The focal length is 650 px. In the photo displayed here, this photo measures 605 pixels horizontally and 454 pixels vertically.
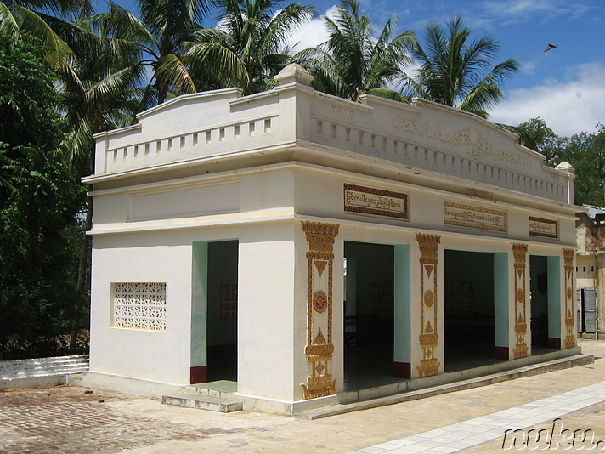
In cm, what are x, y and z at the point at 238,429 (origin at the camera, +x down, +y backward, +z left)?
(249, -796, 79)

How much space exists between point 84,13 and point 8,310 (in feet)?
30.8

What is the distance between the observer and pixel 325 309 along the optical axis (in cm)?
927

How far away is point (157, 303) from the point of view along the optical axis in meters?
10.8

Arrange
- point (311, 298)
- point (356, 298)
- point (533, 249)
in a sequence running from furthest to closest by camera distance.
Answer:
1. point (356, 298)
2. point (533, 249)
3. point (311, 298)

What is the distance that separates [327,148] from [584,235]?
15.9m

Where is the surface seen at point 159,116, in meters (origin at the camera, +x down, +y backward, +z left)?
(-1.86, -10.91, 2.40)

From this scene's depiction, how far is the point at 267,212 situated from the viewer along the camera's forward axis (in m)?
9.13

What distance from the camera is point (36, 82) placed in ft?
40.0

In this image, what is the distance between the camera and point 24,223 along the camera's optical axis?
11591 millimetres

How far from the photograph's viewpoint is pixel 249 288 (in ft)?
30.7

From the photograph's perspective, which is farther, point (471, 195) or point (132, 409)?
point (471, 195)

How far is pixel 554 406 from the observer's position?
391 inches

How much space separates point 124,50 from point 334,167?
1039 cm

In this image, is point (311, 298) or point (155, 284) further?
point (155, 284)

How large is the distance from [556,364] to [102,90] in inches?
502

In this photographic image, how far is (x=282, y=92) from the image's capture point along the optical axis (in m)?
9.16

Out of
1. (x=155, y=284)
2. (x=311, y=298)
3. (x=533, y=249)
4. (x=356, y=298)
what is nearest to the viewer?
(x=311, y=298)

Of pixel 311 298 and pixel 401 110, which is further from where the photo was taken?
pixel 401 110

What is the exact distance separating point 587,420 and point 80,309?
9701 mm

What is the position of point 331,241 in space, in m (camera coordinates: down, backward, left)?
(0.20, -9.37, -0.43)

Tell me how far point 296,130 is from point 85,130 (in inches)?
364

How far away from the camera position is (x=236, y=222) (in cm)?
940
